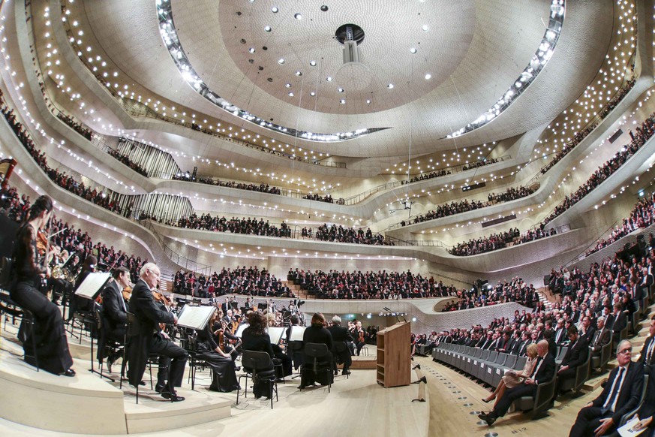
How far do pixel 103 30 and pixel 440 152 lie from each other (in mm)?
21516

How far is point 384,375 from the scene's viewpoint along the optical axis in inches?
217

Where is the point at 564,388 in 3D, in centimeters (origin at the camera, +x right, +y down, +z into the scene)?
(292, 209, 462)

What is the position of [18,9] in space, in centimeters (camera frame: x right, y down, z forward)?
(-881, -595, 1068)

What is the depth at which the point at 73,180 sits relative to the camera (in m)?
15.3

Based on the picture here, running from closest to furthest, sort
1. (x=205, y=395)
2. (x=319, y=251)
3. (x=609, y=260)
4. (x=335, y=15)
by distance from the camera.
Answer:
(x=205, y=395)
(x=609, y=260)
(x=335, y=15)
(x=319, y=251)

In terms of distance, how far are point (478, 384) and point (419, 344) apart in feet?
34.8

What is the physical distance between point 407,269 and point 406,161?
8.49m

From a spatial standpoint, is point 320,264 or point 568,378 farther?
point 320,264

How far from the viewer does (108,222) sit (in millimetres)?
16344

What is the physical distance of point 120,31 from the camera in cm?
1619

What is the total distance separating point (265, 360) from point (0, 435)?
2574 mm

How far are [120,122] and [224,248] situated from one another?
8638 millimetres

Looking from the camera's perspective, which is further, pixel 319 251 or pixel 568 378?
pixel 319 251

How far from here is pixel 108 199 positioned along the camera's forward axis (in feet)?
55.9

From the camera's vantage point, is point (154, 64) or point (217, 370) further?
point (154, 64)

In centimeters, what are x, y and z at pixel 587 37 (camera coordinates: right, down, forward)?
(1107, -769, 1598)

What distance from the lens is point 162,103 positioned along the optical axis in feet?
72.0

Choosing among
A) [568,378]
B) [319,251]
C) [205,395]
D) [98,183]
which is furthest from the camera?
[319,251]

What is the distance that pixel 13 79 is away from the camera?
12.4m

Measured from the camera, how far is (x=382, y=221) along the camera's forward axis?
28.1 meters

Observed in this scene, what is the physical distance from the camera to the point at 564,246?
1953 cm

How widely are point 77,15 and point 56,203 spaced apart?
7612mm
